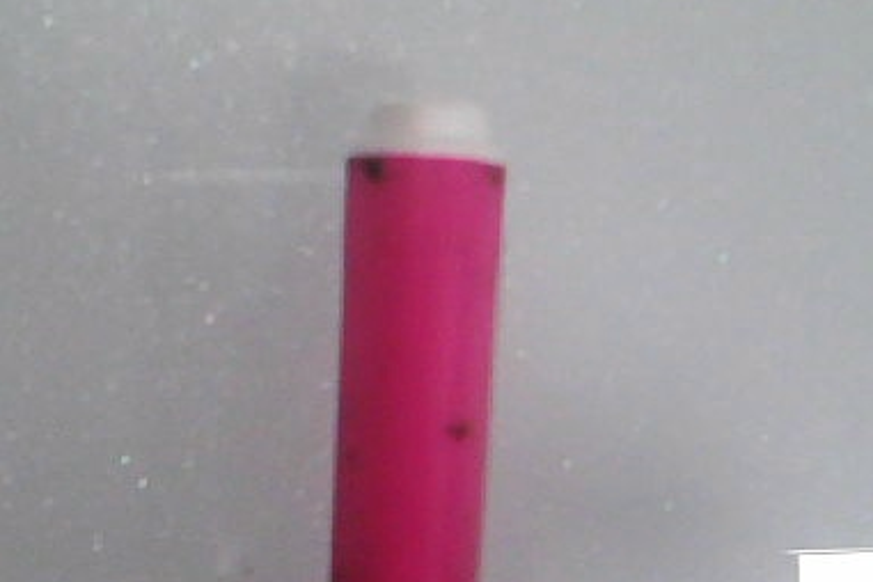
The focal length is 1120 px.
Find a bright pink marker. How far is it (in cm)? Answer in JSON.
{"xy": [425, 193], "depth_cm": 9.8}
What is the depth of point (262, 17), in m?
0.115
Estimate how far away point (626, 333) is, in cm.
12.2
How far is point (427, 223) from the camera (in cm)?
9.8
